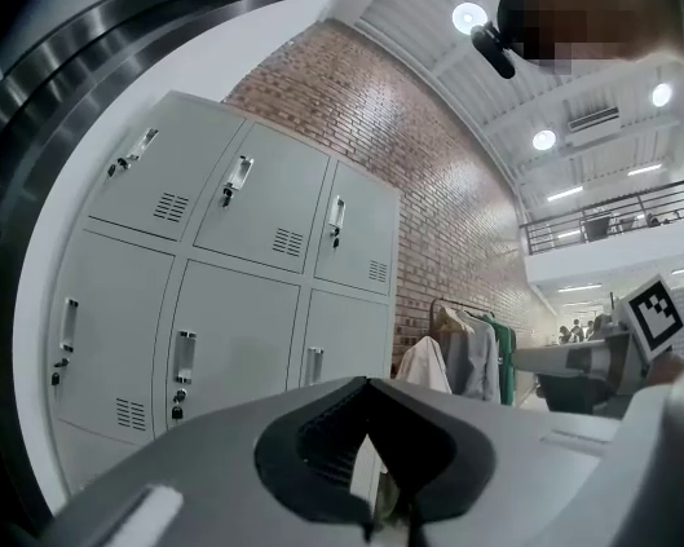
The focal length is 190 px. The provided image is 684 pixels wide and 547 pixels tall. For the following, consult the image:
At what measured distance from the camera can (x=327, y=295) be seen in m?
0.55

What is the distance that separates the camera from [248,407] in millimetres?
66

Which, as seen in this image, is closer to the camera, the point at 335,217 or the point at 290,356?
the point at 290,356

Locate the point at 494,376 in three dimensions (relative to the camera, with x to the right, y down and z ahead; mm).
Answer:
(882, 609, 846)

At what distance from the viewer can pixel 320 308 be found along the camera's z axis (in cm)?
53.5

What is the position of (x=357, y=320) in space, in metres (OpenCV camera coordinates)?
(0.046, 0.142, 0.582)

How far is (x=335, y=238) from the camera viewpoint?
605mm

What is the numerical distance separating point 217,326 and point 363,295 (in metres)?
0.41

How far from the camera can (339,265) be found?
0.59m

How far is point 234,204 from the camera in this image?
18.78 inches

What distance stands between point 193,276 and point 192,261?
33mm

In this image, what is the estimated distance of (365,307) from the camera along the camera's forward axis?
606 millimetres

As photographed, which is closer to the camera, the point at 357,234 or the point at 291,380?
the point at 291,380

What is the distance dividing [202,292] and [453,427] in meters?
0.50

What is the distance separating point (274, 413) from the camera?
0.06 m

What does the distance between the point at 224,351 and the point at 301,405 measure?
0.43 metres

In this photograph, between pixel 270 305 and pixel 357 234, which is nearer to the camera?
pixel 270 305

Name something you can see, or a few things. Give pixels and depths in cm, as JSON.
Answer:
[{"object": "lockers", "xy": [235, 285], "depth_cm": 44.2}]
